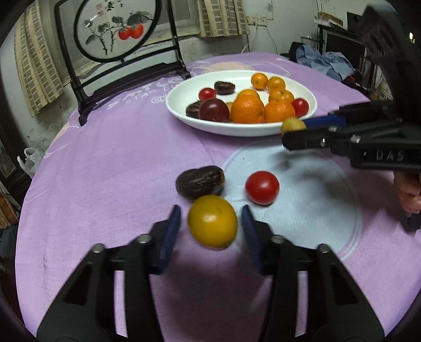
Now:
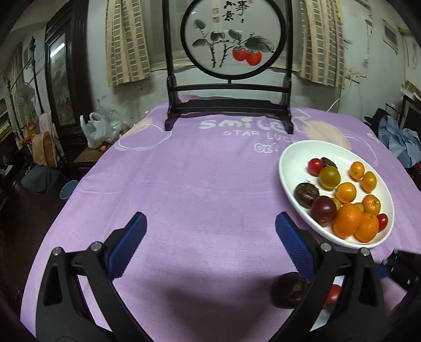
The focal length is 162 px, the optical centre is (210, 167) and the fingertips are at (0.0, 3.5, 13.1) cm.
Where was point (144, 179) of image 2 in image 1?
[67, 165]
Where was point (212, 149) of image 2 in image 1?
[117, 117]
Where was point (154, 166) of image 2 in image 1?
[72, 152]
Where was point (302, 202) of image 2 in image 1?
[192, 115]
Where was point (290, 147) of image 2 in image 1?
[179, 85]
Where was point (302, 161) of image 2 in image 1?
[195, 92]
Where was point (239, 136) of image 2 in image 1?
[138, 99]
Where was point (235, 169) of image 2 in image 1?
[135, 122]
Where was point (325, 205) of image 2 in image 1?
[211, 105]
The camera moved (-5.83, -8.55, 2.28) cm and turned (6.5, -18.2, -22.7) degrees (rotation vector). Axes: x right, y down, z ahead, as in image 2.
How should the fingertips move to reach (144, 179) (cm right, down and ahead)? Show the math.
Same point in image 1: (67, 165)
Lens distortion: too large to triangulate
Depth by eye ≈ 26.9 cm
Right of the camera ≈ -11.6 cm
Down from the camera ≈ 2.1 cm
From the fingertips = (right, down, depth) - fingertips = (-11.6, 2.1, 26.9) - (0.0, 3.5, 13.1) = (-11.6, -1.4, 13.8) cm
Is that point where the fingertips would close? no
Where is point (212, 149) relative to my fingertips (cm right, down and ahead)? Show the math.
Same point in image 1: (117, 117)
Lens distortion: too large to triangulate
Depth by eye ≈ 33.7 cm
Right of the camera = (x - centre x) × depth / focal length = (212 - 210) × 33.7 / 162 = 0.4 cm
Down from the camera = (y - centre y) × depth / focal length = (149 - 167) × 33.7 / 162 = -3.7 cm
From the fingertips = (right, down, depth) - fingertips = (0.4, -3.7, 33.7) - (0.0, 3.5, 13.1) = (0.4, -7.2, 20.6) cm
Is that point where the fingertips would close? no
